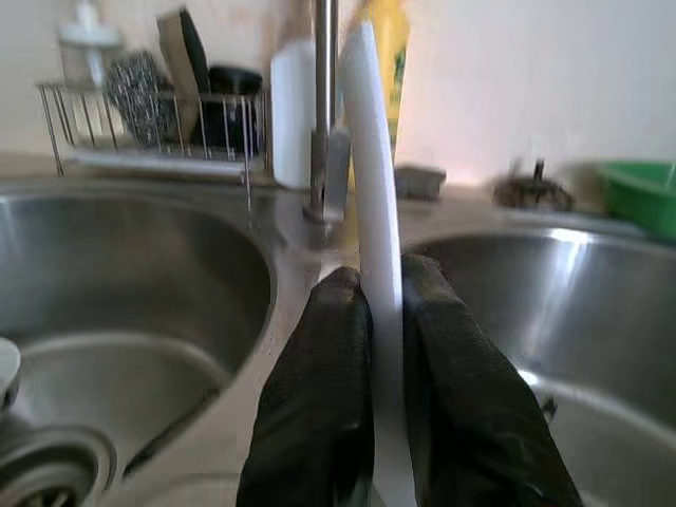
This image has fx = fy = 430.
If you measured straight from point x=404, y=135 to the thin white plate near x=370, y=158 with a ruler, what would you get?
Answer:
Somewhere around 383 mm.
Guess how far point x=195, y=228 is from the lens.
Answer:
Approximately 373 mm.
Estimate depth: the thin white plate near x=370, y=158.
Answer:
About 81 mm from the camera.
